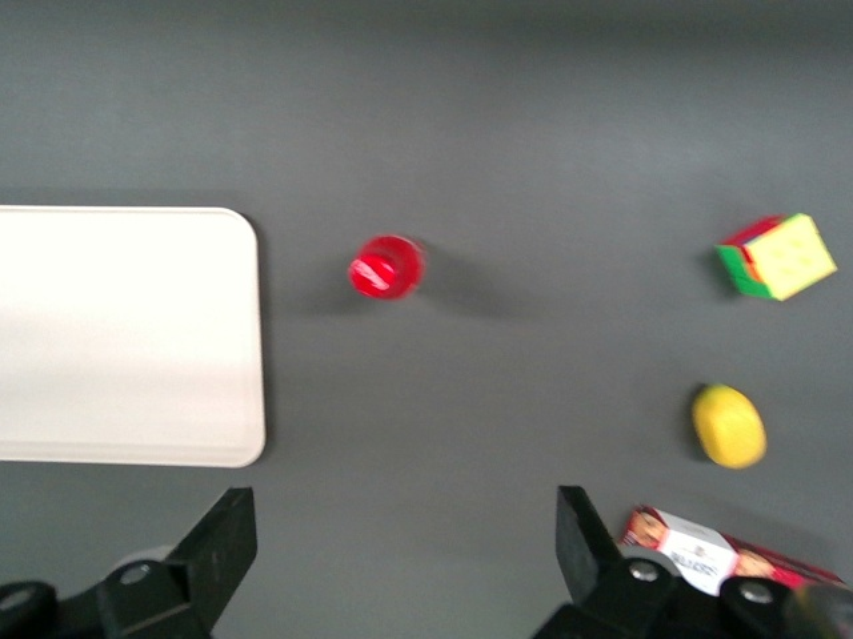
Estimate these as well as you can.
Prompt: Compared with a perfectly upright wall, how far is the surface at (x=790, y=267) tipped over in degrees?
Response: Approx. 89 deg.

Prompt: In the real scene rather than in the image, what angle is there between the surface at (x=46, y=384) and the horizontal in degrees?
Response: Approx. 1 deg.

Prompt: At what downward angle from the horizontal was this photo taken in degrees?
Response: Approx. 81 deg.

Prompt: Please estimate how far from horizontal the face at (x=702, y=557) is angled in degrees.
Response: Approx. 5 deg.

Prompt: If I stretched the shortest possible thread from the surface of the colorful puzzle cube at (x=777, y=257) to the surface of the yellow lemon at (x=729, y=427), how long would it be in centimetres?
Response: Approx. 9.1 centimeters.

